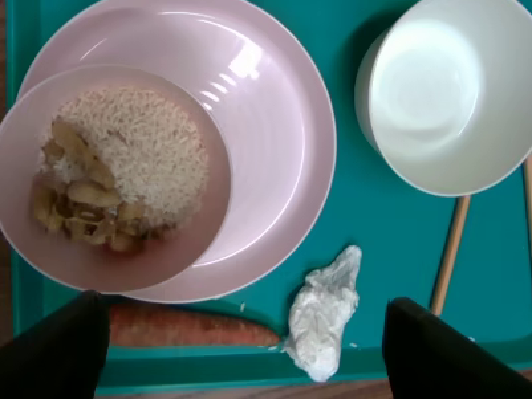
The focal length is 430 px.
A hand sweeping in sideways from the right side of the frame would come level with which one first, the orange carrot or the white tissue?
The white tissue
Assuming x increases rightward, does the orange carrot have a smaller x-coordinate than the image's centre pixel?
Yes
